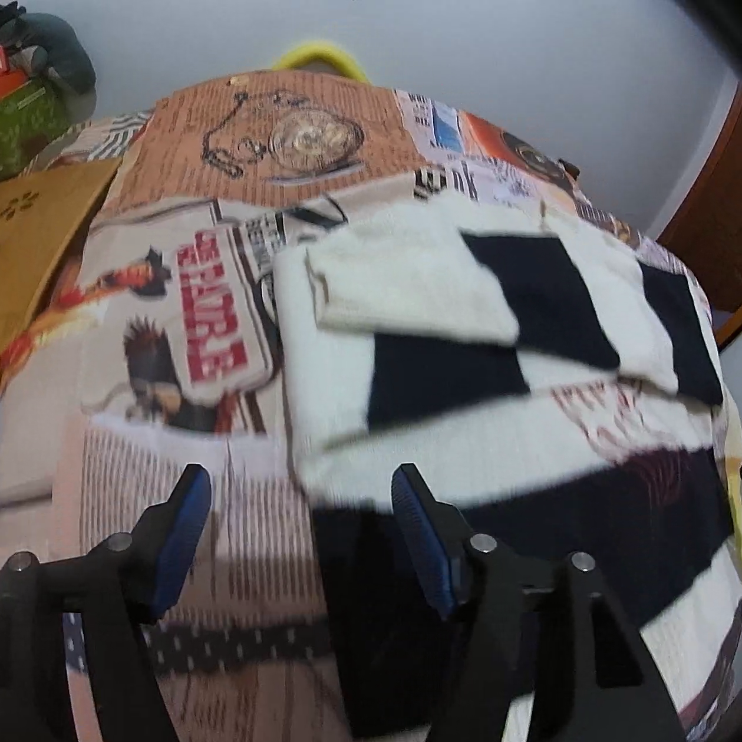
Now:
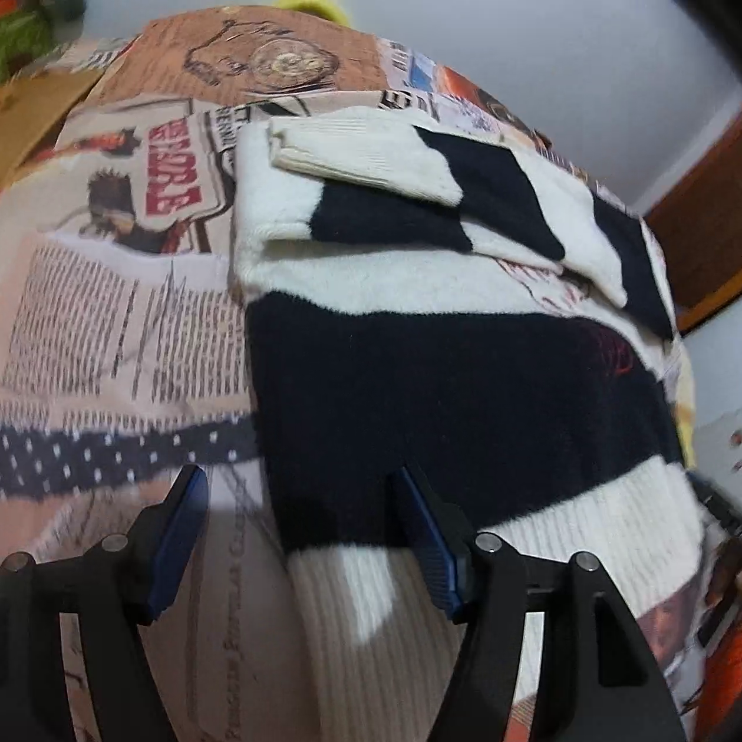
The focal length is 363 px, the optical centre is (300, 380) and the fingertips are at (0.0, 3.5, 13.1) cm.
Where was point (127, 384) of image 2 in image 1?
[206, 583]
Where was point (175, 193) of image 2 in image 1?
[218, 350]
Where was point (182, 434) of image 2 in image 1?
[262, 630]
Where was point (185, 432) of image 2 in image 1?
[265, 629]
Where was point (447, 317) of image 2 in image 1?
[508, 502]
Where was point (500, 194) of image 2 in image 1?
[555, 311]
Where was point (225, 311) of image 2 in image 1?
[289, 504]
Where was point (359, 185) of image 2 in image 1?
[411, 336]
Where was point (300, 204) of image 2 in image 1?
[354, 387]
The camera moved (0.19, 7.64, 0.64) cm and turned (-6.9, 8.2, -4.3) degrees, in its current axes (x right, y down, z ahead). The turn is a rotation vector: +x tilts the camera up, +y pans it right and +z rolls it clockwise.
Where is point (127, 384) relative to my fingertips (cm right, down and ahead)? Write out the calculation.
Same point in image 1: (206, 583)
Lens distortion: too large to triangulate
Estimated depth ≈ 15.4 cm
Right of the camera ≈ -8.0 cm
Down from the camera ≈ 0.2 cm
From the fingertips = (right, down, depth) − fingertips = (-8.0, 0.2, 15.4) − (0.0, 3.5, 13.1) = (-8.0, -3.3, 2.3) cm
Is that point where the fingertips would close? no
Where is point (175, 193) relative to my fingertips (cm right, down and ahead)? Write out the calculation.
Same point in image 1: (218, 350)
Lens distortion: too large to triangulate
Estimated depth ≈ 21.4 cm
Right of the camera ≈ -8.5 cm
Down from the camera ≈ -12.8 cm
From the fingertips = (right, down, depth) − fingertips = (-8.5, -12.8, 21.4) − (0.0, 3.5, 13.1) = (-8.5, -16.3, 8.3) cm
Is that point where the fingertips would close? no
